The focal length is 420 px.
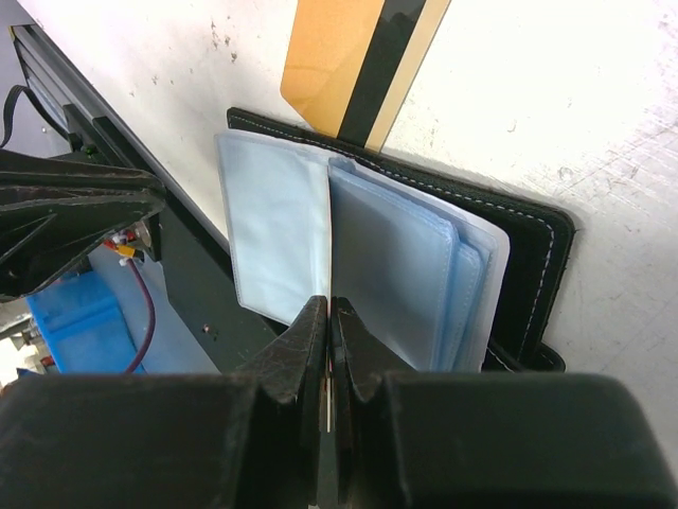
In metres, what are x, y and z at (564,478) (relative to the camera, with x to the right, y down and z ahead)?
(0.016, 0.016, 0.029)

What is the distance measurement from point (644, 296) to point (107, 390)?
10.7 centimetres

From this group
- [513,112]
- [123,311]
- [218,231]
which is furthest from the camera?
[123,311]

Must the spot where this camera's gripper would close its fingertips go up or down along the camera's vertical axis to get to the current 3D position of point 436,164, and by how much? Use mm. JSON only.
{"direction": "up", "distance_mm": 45}

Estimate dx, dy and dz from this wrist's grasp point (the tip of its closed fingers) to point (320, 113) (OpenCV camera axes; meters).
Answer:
(-0.003, -0.070, 0.003)

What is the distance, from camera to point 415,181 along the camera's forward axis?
0.13m

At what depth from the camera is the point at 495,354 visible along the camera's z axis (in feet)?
0.41

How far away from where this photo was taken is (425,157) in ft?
0.41

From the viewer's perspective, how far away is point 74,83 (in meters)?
0.41

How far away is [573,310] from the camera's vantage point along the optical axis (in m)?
0.11

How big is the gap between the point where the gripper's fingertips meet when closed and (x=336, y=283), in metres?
0.03

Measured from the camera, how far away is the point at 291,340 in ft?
0.32

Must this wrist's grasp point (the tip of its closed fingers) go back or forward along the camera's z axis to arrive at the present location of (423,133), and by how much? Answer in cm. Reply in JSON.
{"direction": "back", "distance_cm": 2.7}

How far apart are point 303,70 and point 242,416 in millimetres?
141

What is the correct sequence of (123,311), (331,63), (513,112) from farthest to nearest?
(123,311)
(331,63)
(513,112)

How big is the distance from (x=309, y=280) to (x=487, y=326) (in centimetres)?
9.5

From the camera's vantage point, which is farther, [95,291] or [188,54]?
[95,291]

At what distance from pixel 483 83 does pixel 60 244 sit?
0.17 m

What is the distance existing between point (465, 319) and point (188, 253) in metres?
0.26

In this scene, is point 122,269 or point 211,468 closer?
point 211,468

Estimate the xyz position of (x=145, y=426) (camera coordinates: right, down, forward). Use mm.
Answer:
(-14, 13, 31)

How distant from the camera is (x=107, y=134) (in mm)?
364

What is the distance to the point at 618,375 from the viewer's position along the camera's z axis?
0.10 m

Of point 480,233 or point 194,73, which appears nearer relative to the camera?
point 480,233

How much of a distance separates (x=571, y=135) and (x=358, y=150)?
0.07 metres

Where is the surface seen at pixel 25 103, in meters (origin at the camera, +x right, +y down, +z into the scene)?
(-0.434, -0.209, 0.575)

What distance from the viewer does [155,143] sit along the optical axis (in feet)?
0.97
